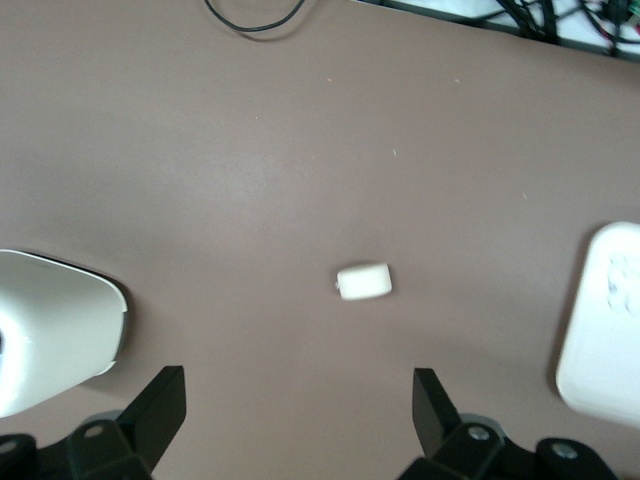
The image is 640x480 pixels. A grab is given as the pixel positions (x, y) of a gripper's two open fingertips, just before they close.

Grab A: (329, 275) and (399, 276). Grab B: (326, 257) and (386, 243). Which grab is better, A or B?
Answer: A

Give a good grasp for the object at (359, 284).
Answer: [[360, 258], [368, 302]]

